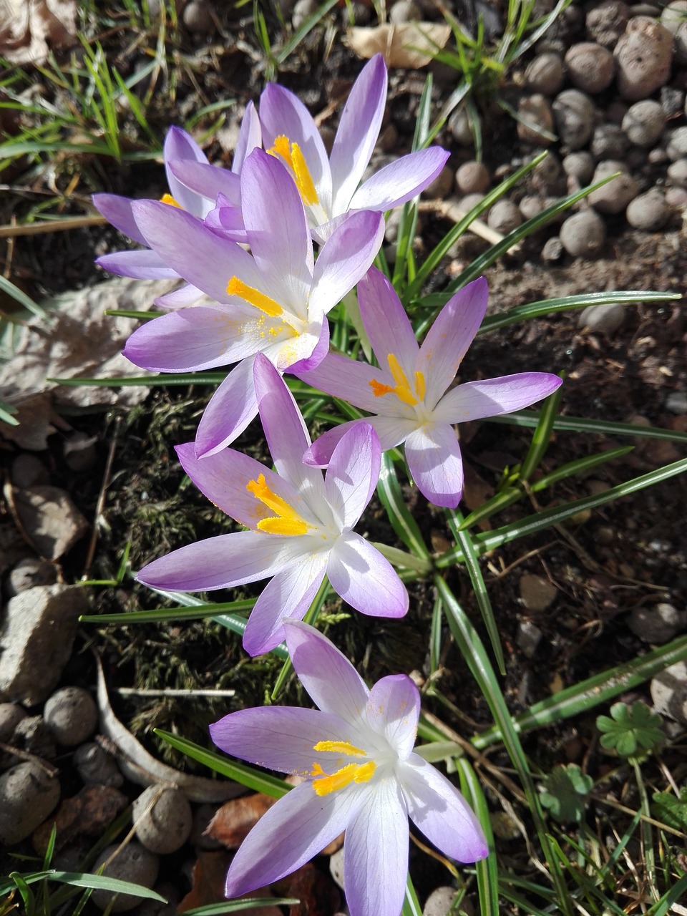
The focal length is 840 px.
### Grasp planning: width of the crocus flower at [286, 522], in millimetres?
About 53mm

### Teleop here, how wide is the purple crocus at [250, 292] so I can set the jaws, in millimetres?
About 51mm

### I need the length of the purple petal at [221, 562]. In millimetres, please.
About 32mm

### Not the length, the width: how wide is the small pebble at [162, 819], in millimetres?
About 14mm

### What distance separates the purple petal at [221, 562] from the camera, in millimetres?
About 158mm

